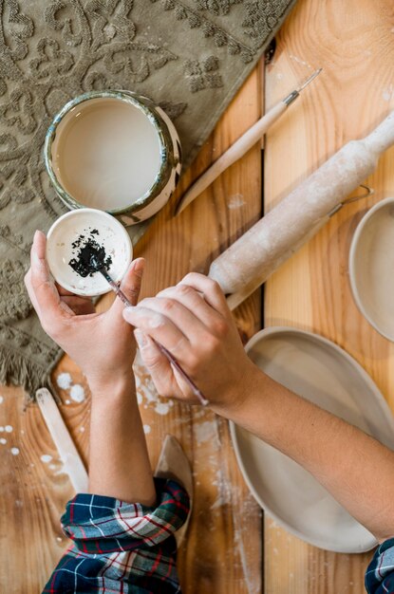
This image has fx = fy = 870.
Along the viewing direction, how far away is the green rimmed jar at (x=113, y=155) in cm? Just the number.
78.4
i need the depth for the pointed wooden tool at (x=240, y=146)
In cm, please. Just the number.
80.0
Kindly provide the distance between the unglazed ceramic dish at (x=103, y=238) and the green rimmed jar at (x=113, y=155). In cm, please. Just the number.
8.5
